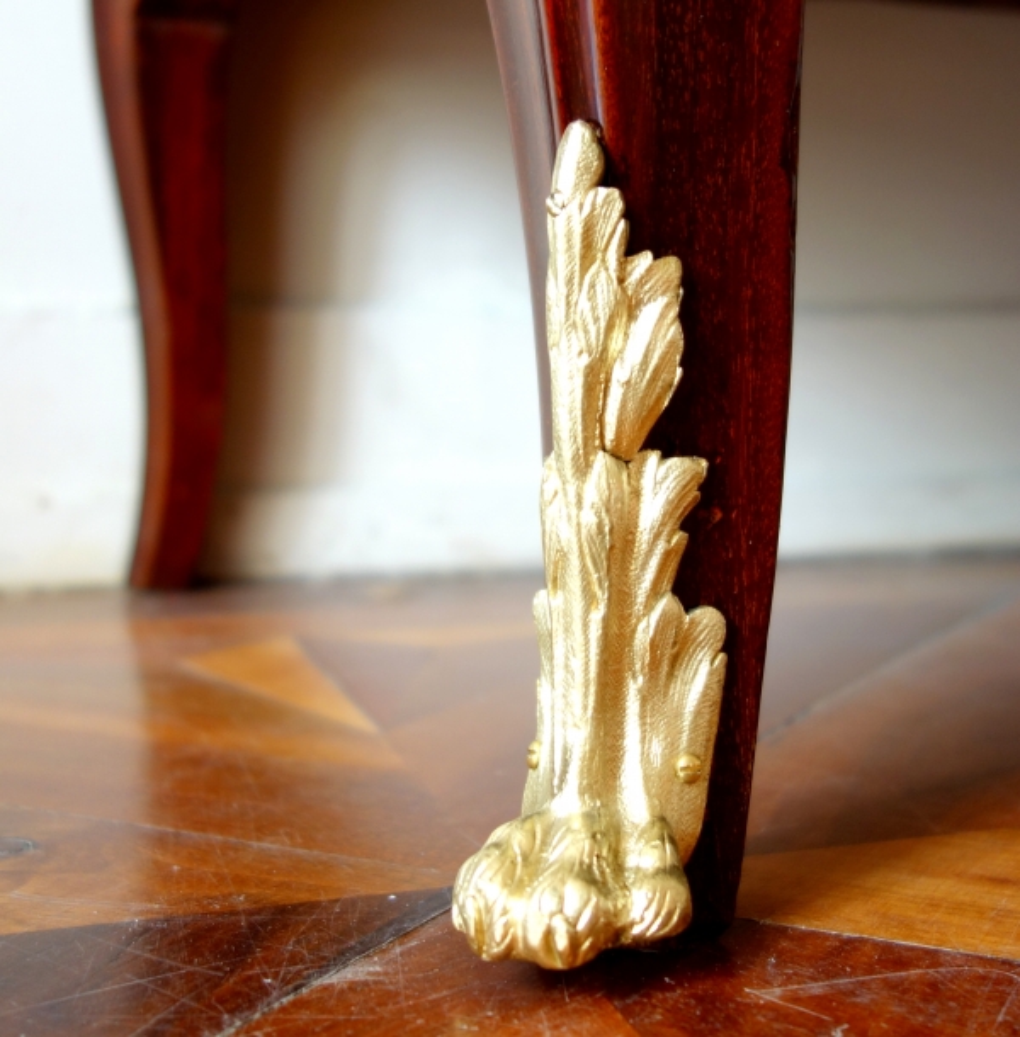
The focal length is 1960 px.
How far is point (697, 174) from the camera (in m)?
0.318
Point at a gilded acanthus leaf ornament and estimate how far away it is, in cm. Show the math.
Location: (604, 612)
Opposite edges: (590, 130), (597, 952)
Size in pixels = sqrt((597 - 590)^2 + (952 - 130)^2) = 822 px
Real size: about 13.5 cm
Distance = focal length * real size / size in pixels = 1960 * 13.5 / 822 = 32.2 cm
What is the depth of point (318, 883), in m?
0.367
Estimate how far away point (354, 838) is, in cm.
39.8
